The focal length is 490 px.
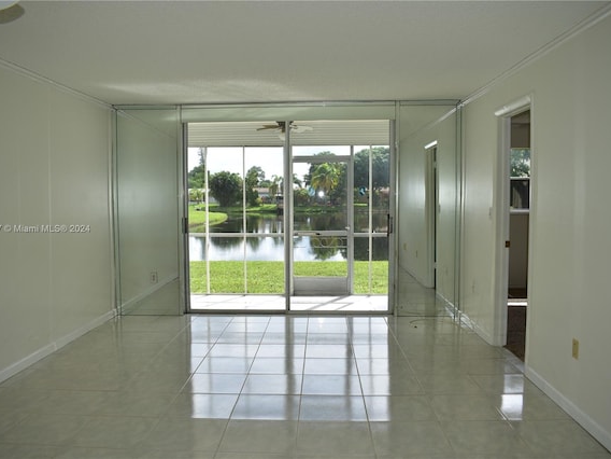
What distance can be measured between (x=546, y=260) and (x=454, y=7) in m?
1.80

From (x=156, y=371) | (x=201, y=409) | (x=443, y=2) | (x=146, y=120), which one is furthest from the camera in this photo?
(x=146, y=120)

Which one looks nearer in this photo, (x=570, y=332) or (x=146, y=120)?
(x=570, y=332)

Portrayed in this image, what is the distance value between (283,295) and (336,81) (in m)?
2.91

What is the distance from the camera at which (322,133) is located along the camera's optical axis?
5668mm

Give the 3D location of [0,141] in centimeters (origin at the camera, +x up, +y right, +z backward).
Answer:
(63, -218, -350)

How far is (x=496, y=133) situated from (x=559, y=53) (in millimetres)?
1133

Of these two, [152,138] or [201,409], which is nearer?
[201,409]

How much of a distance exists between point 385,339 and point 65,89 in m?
3.74

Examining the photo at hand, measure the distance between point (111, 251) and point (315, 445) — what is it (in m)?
3.67

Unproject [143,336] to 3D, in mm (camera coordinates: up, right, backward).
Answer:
(-1047, -1585, -4809)

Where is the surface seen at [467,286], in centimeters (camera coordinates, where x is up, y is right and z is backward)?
(-59, 169, -520)

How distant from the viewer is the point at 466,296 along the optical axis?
5238 mm

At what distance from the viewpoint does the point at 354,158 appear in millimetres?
5745

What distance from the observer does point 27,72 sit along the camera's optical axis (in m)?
3.83

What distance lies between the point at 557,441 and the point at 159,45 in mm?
3428

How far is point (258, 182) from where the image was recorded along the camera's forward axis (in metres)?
5.78

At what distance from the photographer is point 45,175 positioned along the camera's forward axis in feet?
13.4

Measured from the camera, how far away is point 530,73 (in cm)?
366

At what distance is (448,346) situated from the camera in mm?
4496

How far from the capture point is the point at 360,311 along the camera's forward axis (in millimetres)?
5727

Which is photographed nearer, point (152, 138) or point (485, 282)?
point (485, 282)

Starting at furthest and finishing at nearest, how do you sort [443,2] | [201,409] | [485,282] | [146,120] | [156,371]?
[146,120] > [485,282] > [156,371] > [201,409] > [443,2]
